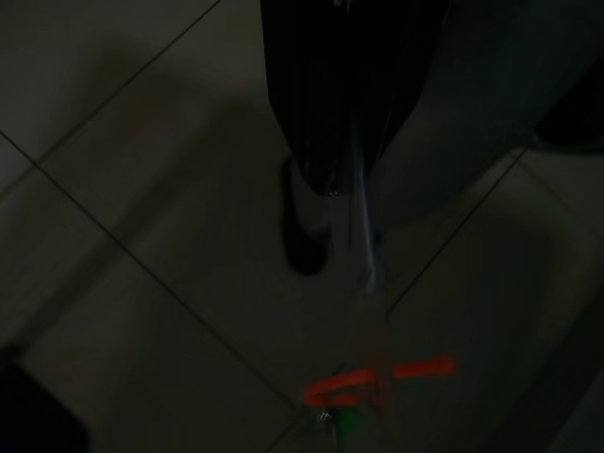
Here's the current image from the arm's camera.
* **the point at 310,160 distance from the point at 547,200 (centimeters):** 72.7
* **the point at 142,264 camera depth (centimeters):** 63.7
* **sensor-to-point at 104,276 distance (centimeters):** 63.0
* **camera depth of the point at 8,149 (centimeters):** 64.5
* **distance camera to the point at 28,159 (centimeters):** 65.6
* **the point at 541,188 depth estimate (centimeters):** 67.2
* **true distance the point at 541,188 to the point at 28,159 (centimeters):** 89.5
